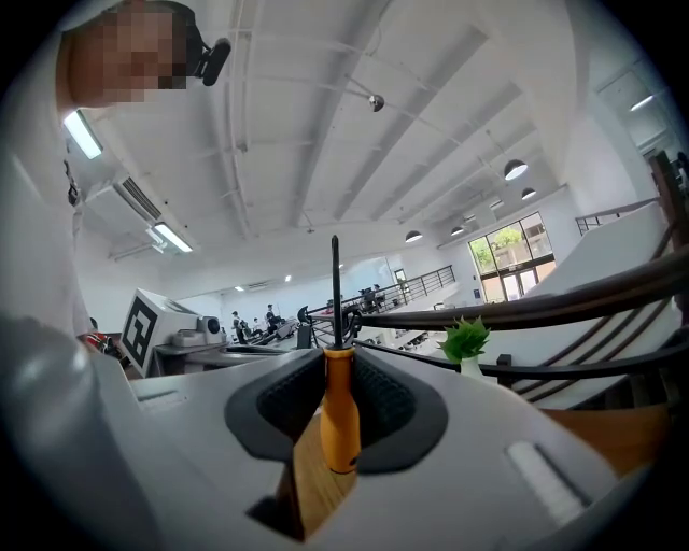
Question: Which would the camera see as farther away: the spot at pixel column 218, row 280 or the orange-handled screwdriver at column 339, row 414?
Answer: the spot at pixel column 218, row 280

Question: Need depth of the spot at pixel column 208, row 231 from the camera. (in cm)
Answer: 336.7 cm

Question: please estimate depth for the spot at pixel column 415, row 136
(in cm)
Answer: 256.2 cm

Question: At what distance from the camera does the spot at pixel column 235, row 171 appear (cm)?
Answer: 210.0 cm

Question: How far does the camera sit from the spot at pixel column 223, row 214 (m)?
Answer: 3.106 m

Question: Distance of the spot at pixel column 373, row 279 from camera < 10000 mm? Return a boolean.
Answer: true

